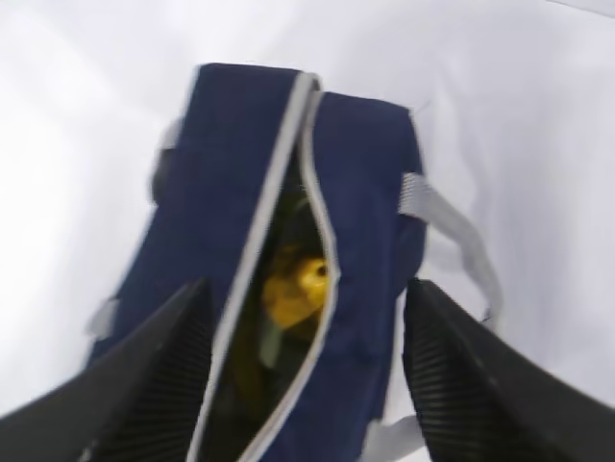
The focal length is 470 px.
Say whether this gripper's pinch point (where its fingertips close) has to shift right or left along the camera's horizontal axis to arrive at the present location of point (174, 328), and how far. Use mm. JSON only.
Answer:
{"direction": "left", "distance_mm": 25}

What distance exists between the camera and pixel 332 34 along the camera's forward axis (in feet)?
1.556

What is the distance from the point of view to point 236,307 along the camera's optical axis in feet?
0.722

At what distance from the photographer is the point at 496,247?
401 mm

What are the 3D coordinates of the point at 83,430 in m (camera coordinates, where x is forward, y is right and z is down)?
(0.062, -0.030, 0.028)

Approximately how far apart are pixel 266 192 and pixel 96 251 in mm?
307

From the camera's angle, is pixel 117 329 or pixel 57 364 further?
pixel 57 364

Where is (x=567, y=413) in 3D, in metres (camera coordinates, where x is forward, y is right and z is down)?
(0.066, 0.036, 0.028)

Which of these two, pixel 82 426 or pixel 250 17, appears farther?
pixel 250 17

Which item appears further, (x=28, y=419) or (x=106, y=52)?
(x=106, y=52)

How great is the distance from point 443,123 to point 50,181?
0.391 metres

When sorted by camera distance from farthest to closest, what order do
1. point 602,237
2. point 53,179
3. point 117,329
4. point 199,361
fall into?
point 53,179, point 602,237, point 117,329, point 199,361

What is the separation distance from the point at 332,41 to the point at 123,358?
440 millimetres

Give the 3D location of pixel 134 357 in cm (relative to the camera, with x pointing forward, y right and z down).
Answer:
(8.3, -3.1, 2.5)

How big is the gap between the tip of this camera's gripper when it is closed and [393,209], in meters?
0.102

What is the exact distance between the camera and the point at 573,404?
0.225 ft

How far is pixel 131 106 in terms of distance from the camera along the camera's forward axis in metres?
0.489

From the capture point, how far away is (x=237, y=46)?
48.7 cm

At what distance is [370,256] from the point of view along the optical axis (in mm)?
214

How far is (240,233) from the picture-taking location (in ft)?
0.712

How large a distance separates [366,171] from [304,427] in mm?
121

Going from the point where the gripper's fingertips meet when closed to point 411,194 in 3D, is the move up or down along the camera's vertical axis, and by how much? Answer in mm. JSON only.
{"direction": "up", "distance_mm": 34}

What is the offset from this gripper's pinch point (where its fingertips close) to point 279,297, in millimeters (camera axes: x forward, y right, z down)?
(181, -18, 29)

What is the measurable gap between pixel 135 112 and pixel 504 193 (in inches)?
14.42

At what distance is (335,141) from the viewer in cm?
22.6

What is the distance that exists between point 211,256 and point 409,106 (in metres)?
0.292

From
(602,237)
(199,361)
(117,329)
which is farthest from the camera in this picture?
(602,237)
